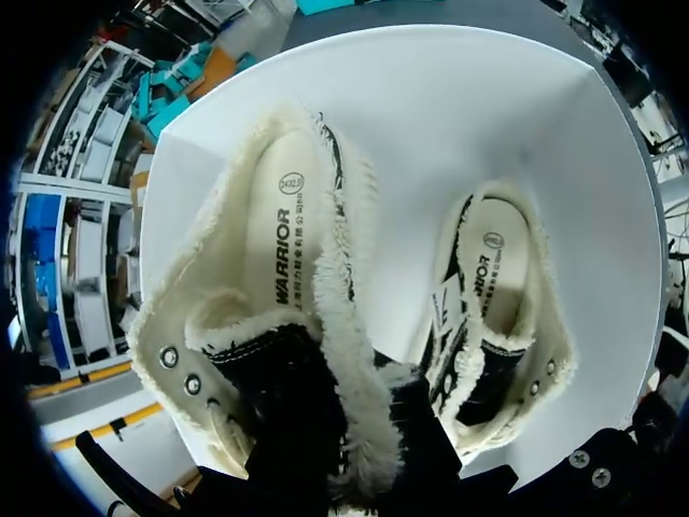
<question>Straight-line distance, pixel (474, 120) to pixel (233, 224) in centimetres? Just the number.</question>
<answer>18.0</answer>
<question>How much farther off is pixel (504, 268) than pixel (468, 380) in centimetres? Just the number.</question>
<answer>5.8</answer>
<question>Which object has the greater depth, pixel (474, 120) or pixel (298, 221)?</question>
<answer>pixel (474, 120)</answer>
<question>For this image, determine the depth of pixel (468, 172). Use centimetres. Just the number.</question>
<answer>17.6</answer>
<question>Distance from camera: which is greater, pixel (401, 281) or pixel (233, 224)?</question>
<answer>pixel (401, 281)</answer>
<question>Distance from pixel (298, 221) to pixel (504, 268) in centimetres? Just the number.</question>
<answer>15.0</answer>
